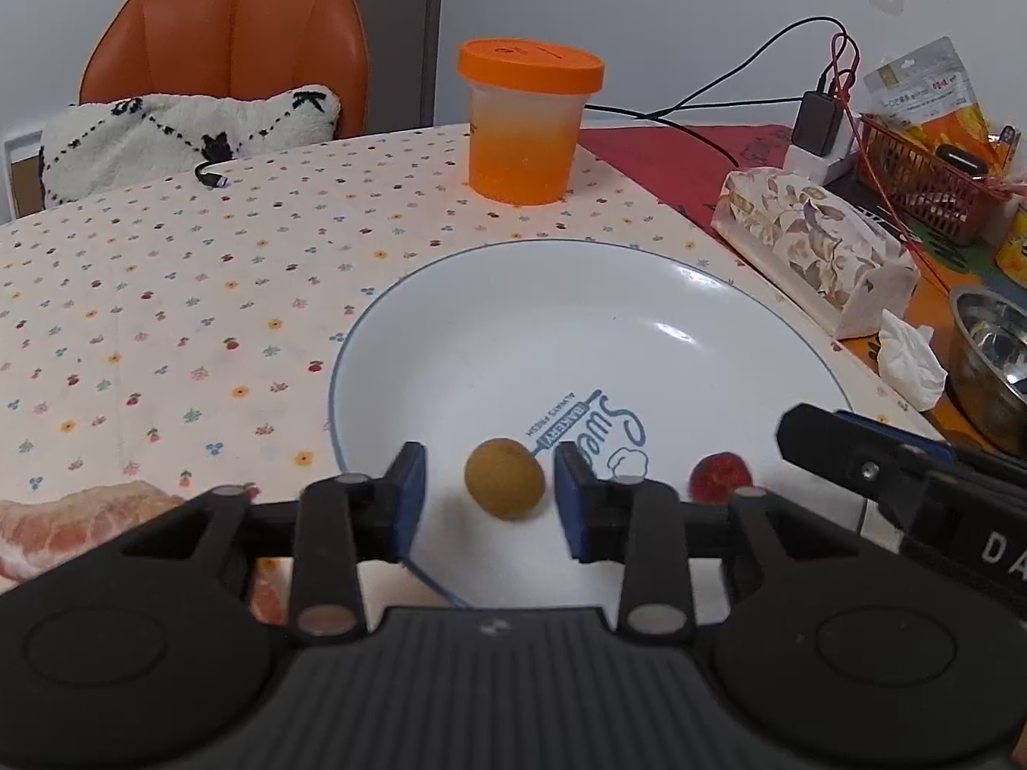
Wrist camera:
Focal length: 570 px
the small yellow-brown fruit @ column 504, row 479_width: 3.0 centimetres
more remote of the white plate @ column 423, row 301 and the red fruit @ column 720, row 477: The white plate
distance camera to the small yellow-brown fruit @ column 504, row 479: 18.4 centimetres
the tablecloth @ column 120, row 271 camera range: 29.2 centimetres
